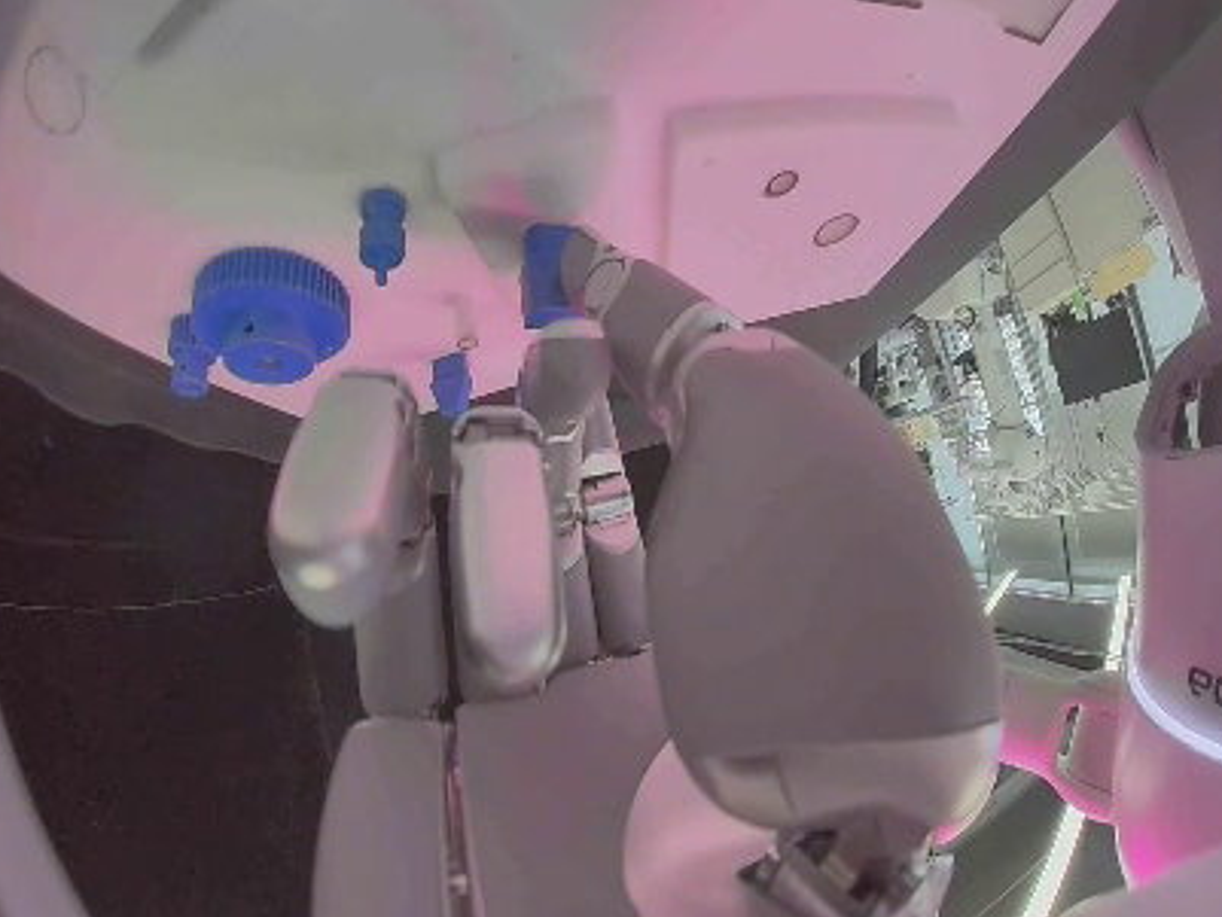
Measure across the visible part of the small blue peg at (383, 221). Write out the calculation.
Real size ≈ 2.4 cm
Endpoints: (383, 187), (383, 284)
Apparent size = 284 − 187 = 97 px
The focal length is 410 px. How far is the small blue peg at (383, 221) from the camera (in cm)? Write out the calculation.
Depth = focal length × real size ÷ apparent size = 410 × 2.4 ÷ 97 = 10.1 cm
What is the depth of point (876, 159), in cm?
13.3
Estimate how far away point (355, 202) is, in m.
0.09
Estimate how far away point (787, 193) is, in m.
0.14
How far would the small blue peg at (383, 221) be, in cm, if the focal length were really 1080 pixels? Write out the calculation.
Depth = focal length × real size ÷ apparent size = 1080 × 2.4 ÷ 97 = 26.7 cm
